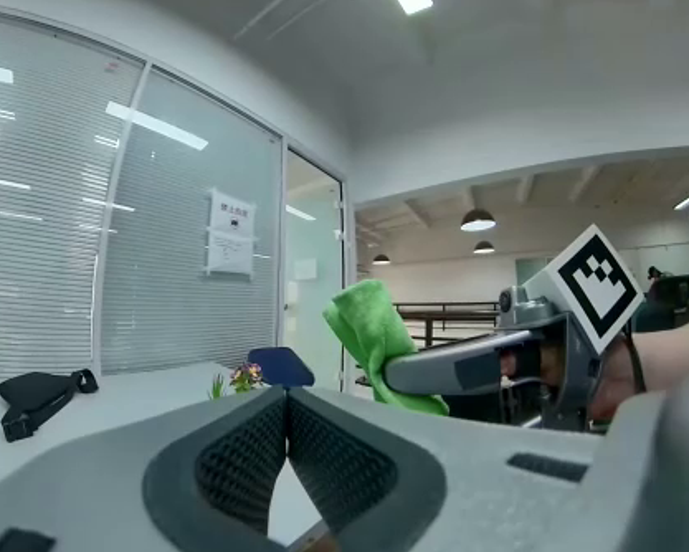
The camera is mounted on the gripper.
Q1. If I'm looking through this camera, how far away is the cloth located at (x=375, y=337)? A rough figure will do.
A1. ~18 centimeters

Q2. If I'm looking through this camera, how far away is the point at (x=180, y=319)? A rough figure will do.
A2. ~104 centimeters

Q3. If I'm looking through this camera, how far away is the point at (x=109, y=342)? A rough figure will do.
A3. ~74 centimeters

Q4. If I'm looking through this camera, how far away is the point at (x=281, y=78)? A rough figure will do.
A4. ~179 centimeters

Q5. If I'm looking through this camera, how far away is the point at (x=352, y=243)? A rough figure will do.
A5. ~262 centimeters

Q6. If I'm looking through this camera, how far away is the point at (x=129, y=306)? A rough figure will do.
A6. ~82 centimeters

